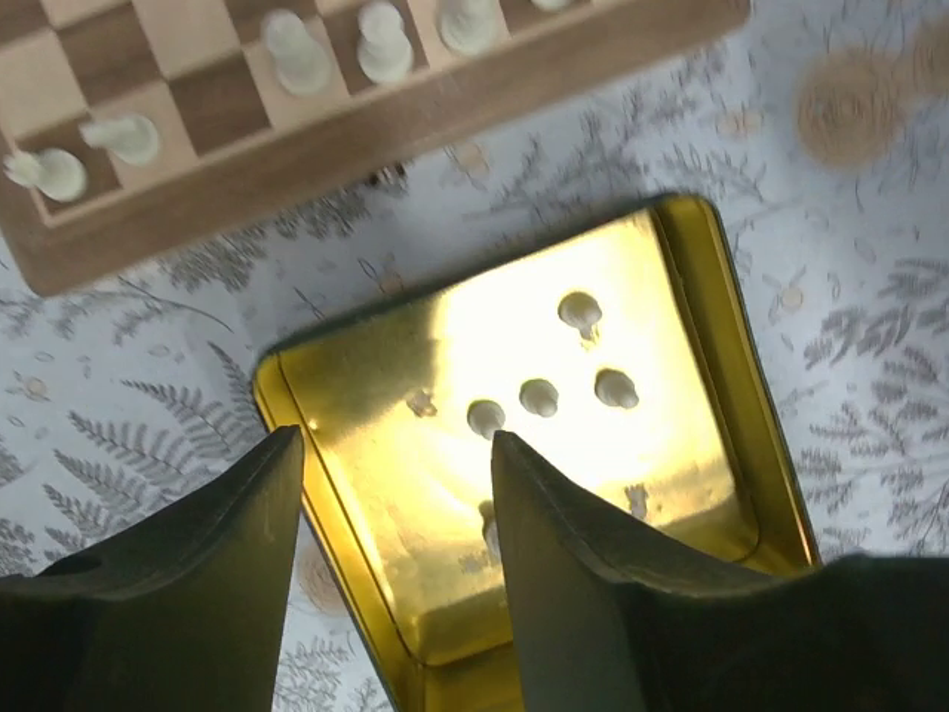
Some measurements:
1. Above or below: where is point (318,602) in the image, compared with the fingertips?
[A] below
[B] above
[A] below
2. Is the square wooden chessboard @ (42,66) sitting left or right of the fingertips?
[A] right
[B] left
[B] left
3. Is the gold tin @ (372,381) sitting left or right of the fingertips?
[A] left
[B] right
[A] left
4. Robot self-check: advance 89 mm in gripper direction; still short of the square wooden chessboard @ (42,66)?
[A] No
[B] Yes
[B] Yes
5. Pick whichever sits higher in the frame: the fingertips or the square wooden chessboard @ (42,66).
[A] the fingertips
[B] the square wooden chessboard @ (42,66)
[B] the square wooden chessboard @ (42,66)
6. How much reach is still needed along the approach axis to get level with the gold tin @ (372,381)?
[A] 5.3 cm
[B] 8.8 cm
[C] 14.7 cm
[B] 8.8 cm
